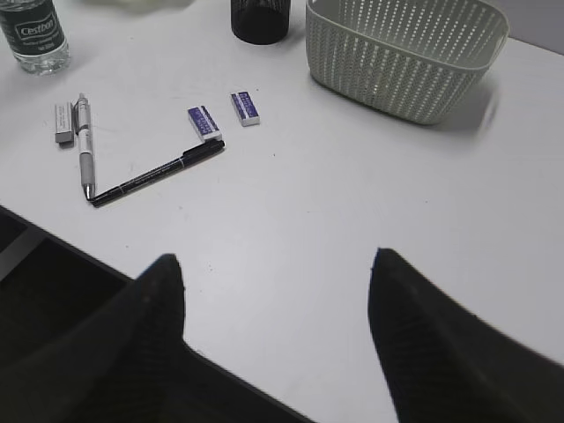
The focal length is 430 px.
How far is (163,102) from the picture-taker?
483 mm

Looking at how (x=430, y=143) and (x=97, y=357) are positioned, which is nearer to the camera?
(x=97, y=357)

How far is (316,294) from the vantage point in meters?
0.358

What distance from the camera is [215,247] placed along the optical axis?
1.242ft

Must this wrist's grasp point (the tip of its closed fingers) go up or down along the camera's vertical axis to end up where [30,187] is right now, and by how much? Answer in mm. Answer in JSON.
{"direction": "up", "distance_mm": 33}

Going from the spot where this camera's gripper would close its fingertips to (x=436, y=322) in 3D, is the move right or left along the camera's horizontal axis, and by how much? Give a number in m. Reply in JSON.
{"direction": "right", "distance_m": 0.030}

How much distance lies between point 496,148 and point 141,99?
1.304ft

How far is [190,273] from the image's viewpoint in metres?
0.362

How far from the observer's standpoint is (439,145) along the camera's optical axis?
477mm

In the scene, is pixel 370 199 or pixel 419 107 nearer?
pixel 370 199

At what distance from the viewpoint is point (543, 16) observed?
59.1 centimetres

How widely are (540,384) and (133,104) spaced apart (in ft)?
1.571

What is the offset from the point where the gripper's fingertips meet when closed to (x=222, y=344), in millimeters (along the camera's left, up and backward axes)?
(45, -88, -209)

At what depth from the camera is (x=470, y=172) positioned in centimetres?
45.5

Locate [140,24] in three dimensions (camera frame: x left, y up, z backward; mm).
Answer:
(186, 223, -568)

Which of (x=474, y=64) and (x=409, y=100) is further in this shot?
(x=474, y=64)

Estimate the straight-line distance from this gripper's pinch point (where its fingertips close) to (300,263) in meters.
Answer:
0.257

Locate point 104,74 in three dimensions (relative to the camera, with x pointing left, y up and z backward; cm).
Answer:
(20.7, 14.0, -50.3)

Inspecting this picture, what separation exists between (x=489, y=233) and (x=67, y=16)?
1.855 ft

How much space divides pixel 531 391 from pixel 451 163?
0.431 m

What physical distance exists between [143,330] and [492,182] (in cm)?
43.8

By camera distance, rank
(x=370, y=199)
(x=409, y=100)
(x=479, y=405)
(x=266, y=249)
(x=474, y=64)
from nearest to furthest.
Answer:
(x=479, y=405) → (x=266, y=249) → (x=370, y=199) → (x=409, y=100) → (x=474, y=64)

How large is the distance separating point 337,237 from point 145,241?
170mm

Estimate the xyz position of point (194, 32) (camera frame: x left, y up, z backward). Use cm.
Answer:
(11.6, 21.3, -56.7)

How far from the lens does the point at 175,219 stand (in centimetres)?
39.2

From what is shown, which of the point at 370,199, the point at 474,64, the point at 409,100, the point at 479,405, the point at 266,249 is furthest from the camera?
the point at 474,64

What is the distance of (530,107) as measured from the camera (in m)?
0.531
